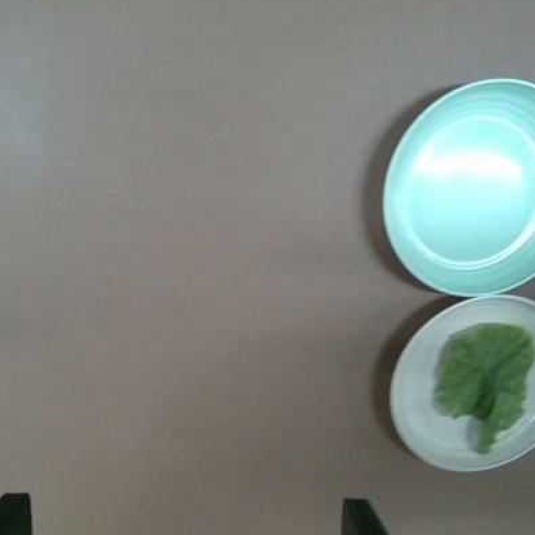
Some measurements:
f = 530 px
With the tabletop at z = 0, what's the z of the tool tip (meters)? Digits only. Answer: 0.372
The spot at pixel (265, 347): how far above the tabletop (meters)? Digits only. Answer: 0.000
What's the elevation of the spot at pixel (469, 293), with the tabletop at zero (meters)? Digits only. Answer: 0.023
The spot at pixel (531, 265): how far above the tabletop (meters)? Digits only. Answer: 0.020
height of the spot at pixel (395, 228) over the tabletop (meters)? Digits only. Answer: 0.021
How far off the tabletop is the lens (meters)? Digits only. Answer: 0.513
